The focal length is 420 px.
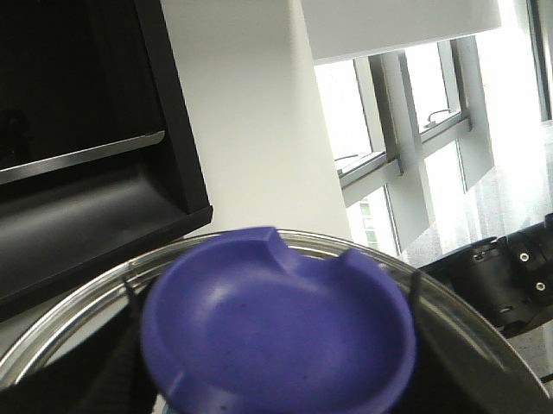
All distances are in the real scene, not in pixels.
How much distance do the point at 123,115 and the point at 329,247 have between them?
1.265ft

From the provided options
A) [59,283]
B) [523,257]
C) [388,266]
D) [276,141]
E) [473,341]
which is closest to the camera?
[473,341]

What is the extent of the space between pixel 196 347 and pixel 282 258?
3.3 centimetres

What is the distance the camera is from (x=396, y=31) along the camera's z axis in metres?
1.301

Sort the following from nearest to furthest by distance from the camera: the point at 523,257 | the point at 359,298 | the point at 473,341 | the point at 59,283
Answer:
the point at 473,341
the point at 359,298
the point at 523,257
the point at 59,283

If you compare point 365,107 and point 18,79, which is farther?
point 365,107

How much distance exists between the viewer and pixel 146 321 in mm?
100

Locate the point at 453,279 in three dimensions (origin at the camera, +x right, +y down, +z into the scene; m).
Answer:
(0.124, 0.064, 0.303)

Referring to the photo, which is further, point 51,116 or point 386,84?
point 386,84

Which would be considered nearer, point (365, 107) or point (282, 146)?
point (282, 146)

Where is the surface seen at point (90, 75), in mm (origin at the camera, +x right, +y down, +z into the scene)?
(-211, -129, 485)

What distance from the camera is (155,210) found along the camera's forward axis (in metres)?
0.507

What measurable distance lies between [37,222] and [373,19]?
106.1cm

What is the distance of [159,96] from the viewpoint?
47.7 cm

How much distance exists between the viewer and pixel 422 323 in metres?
0.097

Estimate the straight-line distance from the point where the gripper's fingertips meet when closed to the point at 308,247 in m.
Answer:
0.077

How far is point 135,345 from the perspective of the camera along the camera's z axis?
0.098 metres

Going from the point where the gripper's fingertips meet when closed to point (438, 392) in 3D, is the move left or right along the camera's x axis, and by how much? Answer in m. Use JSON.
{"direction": "right", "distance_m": 0.034}

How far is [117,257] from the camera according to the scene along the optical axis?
447mm

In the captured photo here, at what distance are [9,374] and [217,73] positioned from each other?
607mm

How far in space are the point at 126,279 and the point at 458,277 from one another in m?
0.229

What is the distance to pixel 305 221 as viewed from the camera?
790 mm

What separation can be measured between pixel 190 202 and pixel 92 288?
1.159 feet

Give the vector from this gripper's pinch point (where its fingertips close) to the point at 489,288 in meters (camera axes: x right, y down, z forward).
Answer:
(0.144, 0.034, 0.174)

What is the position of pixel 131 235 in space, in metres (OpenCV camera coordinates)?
(-0.160, 0.051, 0.471)

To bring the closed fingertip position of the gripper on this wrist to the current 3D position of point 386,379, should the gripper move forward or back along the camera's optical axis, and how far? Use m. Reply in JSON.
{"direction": "back", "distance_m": 0.028}

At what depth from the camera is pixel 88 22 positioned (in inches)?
18.96
